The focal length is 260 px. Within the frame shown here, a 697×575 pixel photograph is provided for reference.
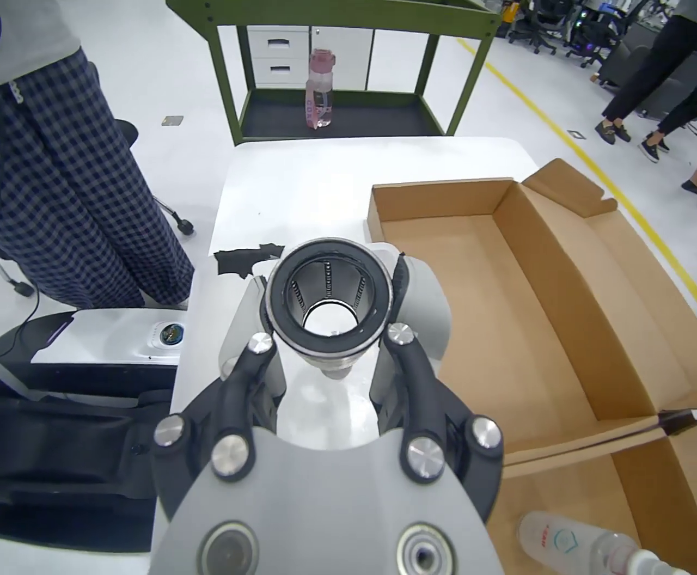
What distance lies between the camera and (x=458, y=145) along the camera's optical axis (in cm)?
50.4

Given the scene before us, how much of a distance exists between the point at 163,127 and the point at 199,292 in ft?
6.318

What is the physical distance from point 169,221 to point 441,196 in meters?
1.243

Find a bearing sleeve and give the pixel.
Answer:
(349, 283)

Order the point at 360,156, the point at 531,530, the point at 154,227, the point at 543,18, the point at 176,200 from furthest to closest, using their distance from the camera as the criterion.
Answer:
the point at 543,18 → the point at 176,200 → the point at 154,227 → the point at 360,156 → the point at 531,530

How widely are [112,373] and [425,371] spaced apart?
2.238 ft

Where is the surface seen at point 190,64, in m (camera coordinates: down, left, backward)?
(-1.850, 1.253, -2.115)

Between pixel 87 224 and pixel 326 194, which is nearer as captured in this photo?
pixel 326 194

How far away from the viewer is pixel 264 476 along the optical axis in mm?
55

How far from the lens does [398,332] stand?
0.292 ft

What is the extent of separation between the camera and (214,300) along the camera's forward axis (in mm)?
270

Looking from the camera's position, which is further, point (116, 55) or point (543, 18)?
point (543, 18)

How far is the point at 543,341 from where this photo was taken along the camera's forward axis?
0.973ft

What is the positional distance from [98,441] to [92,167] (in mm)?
537

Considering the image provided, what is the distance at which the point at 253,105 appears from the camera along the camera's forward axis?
924mm

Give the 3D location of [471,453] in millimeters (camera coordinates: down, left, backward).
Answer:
(43, -34, -62)

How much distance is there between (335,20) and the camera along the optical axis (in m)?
0.518

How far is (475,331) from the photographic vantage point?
30.6cm
